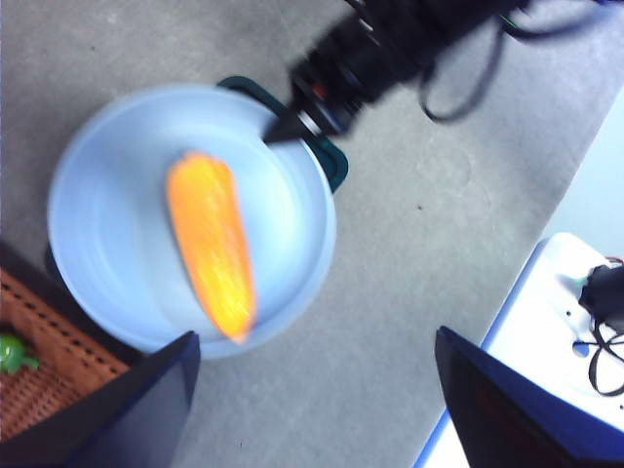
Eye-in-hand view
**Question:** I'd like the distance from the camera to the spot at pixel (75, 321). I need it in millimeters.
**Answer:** about 380 mm

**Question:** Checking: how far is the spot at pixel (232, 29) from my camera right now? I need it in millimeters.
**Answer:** about 494 mm

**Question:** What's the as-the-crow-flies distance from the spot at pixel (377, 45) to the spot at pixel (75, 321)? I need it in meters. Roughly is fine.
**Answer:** about 0.33 m

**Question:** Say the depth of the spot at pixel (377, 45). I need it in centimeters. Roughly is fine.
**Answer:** about 30 cm

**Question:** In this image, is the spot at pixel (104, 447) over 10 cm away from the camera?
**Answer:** no

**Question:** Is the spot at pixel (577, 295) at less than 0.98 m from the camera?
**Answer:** yes

